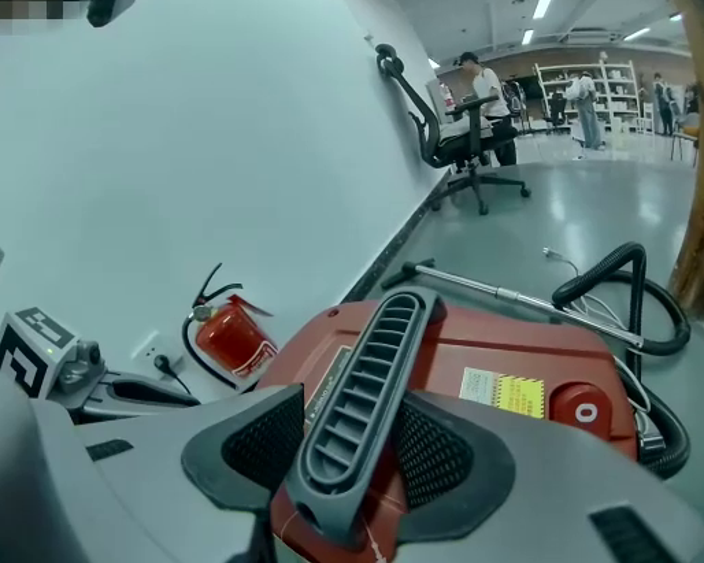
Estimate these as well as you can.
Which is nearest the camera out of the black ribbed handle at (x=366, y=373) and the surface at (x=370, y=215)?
The black ribbed handle at (x=366, y=373).
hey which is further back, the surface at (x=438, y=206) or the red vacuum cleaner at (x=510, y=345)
The surface at (x=438, y=206).
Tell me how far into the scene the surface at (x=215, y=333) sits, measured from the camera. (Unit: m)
0.372 metres.
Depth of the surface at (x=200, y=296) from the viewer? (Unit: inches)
14.4 inches.
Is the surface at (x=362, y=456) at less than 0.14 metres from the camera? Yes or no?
Yes.
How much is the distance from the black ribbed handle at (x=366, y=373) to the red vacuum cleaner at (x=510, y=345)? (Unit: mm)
87 millimetres.
